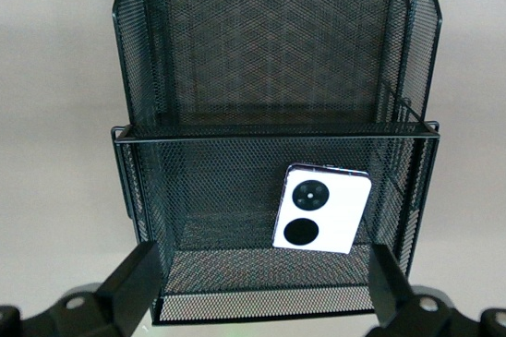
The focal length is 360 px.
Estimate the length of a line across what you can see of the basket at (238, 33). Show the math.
Physical size ~ 24.1 cm
Edge pixels: (116, 33), (439, 33)
Size in the image = 439 - 116 = 323 px
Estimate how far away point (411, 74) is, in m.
0.329
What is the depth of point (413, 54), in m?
0.325
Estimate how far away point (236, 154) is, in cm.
43.8
